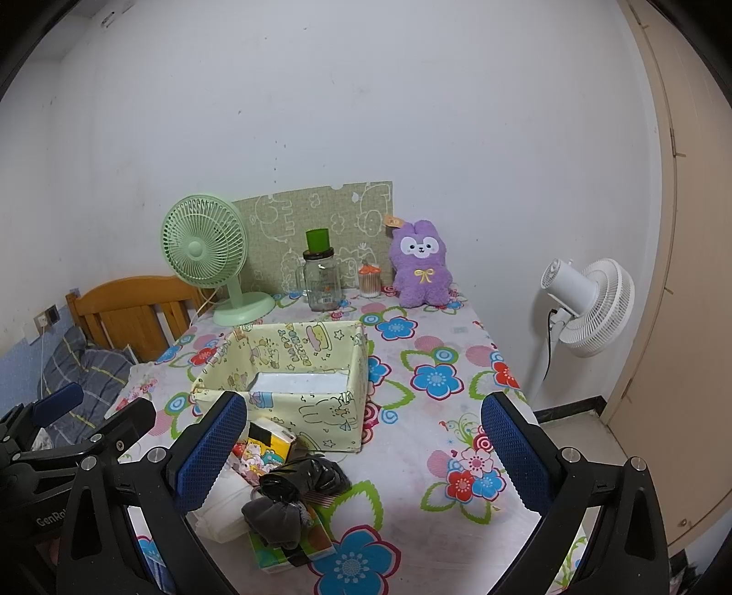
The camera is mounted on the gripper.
How much distance separates the camera from the surface at (314, 291)? Tell me briefly.
Roughly 25 inches from the viewpoint.
How much distance separates the camera from the surface at (201, 120)? Tell me briefly.
Roughly 22 inches from the viewpoint.
How much distance separates the camera from the surface at (270, 497)? Tell me briefly.
Roughly 7 inches from the viewpoint.
How much distance separates the camera from the surface at (199, 100)? Tell me briefly.
Roughly 21 inches from the viewpoint.
How much distance separates the camera from the surface at (290, 452)? Tell me briefly.
Roughly 10 inches from the viewpoint.
How much distance separates the camera from the surface at (328, 436)? Tell me briefly.
Roughly 11 inches from the viewpoint.
how far between the surface at (328, 436) and the surface at (290, 452)
Tell me briefly.
Roughly 2 inches.
Give the depth of the surface at (415, 188) relative to the camera. Answer in a sentence.
It's 26 inches away.
